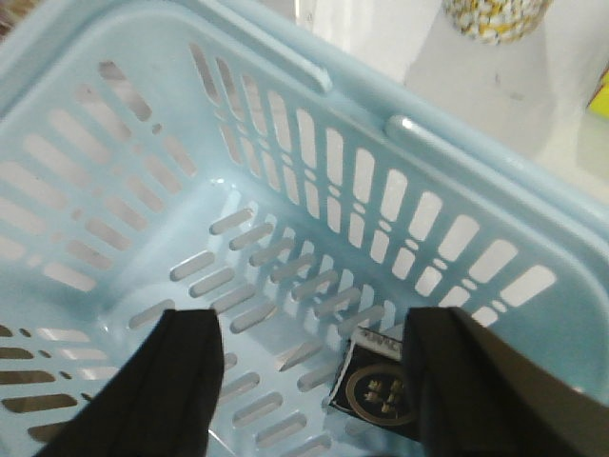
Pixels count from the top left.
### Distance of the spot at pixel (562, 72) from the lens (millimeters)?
About 404 mm

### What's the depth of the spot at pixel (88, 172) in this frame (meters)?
About 0.292 m

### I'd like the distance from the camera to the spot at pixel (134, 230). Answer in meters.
About 0.355 m

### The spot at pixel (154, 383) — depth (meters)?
About 0.087 m

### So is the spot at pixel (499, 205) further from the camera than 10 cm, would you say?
Yes

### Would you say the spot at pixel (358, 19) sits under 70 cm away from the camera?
Yes

